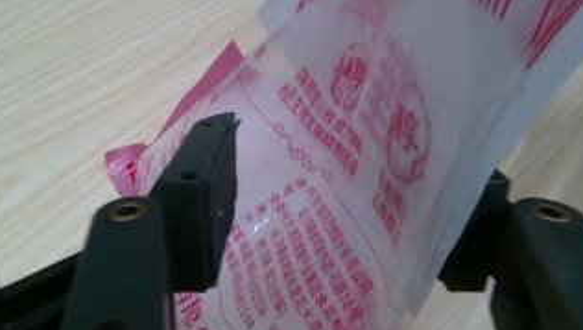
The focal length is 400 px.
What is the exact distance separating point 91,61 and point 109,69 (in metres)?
0.014

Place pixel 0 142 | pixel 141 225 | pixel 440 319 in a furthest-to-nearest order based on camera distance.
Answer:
pixel 0 142 > pixel 440 319 > pixel 141 225

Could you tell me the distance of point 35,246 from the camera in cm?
17.6

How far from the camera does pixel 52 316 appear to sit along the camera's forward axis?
67 mm

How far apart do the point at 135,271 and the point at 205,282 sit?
2.7 cm

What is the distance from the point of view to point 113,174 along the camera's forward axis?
0.645ft

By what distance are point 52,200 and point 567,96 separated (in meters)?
0.304

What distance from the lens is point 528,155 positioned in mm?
224

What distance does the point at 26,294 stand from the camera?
0.223ft

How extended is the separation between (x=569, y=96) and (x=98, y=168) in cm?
28.5

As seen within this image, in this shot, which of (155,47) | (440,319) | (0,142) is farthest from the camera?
(155,47)

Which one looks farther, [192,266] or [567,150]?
[567,150]

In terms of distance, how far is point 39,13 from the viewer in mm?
265

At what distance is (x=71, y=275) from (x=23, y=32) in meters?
0.248

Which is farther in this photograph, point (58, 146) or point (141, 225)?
point (58, 146)

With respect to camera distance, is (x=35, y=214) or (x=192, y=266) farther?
(x=35, y=214)

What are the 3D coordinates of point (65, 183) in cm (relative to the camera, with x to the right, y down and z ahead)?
(-11.0, 0.9, 19.4)

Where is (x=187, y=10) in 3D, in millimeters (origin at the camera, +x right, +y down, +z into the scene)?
(-74, -110, 278)

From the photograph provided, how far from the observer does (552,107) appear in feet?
0.813

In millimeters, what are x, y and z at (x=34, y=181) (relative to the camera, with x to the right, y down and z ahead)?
(-125, 8, 193)

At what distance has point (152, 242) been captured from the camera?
6.8 centimetres

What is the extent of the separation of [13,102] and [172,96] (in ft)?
0.284

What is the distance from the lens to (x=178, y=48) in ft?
0.835
